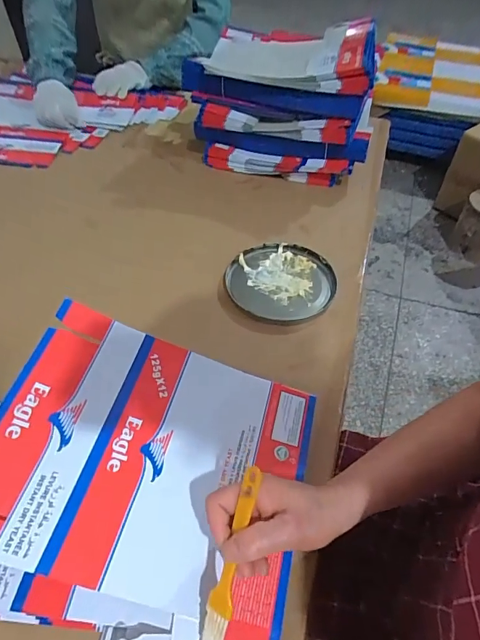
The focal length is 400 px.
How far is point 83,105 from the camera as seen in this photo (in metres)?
0.910

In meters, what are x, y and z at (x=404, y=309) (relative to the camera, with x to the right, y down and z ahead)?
(0.657, -0.041, 1.602)

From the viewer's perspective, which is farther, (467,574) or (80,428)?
(80,428)

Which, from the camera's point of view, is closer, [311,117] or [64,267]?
[311,117]

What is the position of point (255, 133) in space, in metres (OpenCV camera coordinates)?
(0.031, -0.352, 0.788)

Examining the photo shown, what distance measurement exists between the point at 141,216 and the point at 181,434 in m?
0.520

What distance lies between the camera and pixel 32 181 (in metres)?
0.828

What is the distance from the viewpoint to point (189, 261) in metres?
0.889

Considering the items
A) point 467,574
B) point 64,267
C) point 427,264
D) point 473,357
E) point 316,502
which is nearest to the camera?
point 467,574

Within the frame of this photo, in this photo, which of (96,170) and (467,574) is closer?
(467,574)

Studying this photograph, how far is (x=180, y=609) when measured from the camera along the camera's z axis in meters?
0.320

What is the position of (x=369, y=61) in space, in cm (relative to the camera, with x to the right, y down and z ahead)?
(23.7, -46.7, 75.5)

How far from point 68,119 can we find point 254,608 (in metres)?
0.946

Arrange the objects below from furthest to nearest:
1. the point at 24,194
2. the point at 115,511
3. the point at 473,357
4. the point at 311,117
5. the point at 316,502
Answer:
the point at 473,357 → the point at 24,194 → the point at 311,117 → the point at 115,511 → the point at 316,502

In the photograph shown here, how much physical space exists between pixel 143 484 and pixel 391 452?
9.07 inches

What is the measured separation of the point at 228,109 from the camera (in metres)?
0.771

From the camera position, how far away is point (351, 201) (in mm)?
801

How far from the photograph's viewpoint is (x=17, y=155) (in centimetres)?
84.1

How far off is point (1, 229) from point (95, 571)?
796 mm

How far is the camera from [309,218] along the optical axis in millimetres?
762

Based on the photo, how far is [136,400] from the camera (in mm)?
409

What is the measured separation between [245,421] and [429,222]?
6.327ft

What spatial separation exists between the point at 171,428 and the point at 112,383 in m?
0.076
